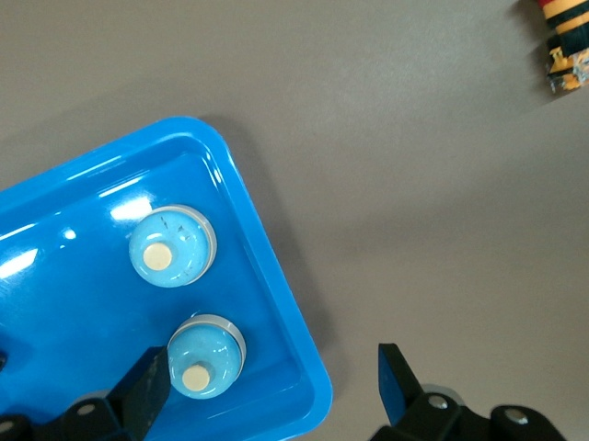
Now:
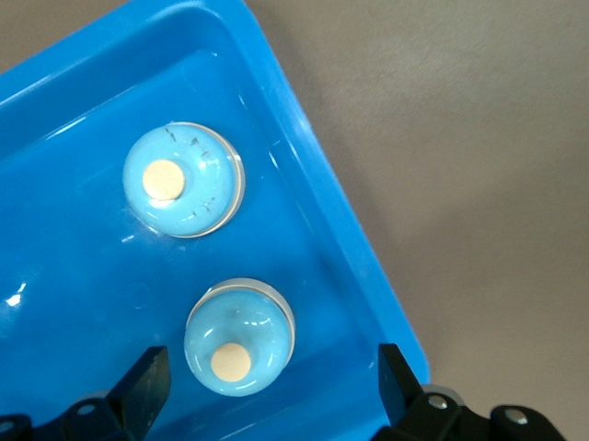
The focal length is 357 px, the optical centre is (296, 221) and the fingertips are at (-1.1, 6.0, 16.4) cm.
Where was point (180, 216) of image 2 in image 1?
[168, 277]
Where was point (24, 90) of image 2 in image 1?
[59, 183]
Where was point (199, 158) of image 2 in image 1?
[183, 241]
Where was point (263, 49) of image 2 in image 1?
[231, 168]
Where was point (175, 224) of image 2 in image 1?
[164, 282]
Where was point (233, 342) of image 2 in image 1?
[198, 364]
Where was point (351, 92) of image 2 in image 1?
[297, 192]
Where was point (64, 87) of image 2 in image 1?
[87, 180]
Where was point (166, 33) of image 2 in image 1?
[162, 148]
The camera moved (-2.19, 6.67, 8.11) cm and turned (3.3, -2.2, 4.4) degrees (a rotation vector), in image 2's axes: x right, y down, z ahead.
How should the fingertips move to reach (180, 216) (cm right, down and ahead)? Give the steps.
Match in image 1: (168, 277)
Lens distortion: small
Corrected for the turn = (168, 277) rotated by (-3.3, 2.2, -4.4) degrees = (187, 307)
Parallax in y = 307 - 216 = 91 px
Pixels from centre = 307 - 221 = 86 px
Depth = (focal length × move down - pixels from centre × move ahead) / parallax = (357 × 6.67 - 86 × 8.11) / 91 = (2381.19 - 697.46) / 91 = 1683.73 / 91 = 18.5 cm
Right of the camera = (x - centre x) × depth / focal length = (180 - 296) × 18.5 / 357 = -6.0 cm
Down from the camera = (y - centre y) × depth / focal length = (216 - 221) × 18.5 / 357 = -0.3 cm
From the fingertips = (right, down, depth) - fingertips = (-6.0, -0.3, 18.5) - (-1.1, 6.0, 16.4) = (-4.9, -6.3, 2.1) cm
Between the fingers? no
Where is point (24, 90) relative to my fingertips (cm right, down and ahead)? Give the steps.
Match in image 1: (59, 183)
Lens distortion: small
Corrected for the turn = (59, 183) rotated by (-3.3, 2.2, -4.4) degrees = (78, 222)
Parallax in y = 222 - 90 = 132 px
Pixels from centre = 222 - 221 = 1 px
Depth = (focal length × move down - pixels from centre × move ahead) / parallax = (357 × 6.67 - 1 × 8.11) / 132 = (2381.19 - 8.11) / 132 = 2373.08 / 132 = 18.0 cm
Right of the camera ≈ -13.9 cm
Down from the camera ≈ -6.7 cm
From the fingertips = (right, down, depth) - fingertips = (-13.9, -6.7, 18.0) - (-1.1, 6.0, 16.4) = (-12.8, -12.7, 1.6) cm
Between the fingers? no
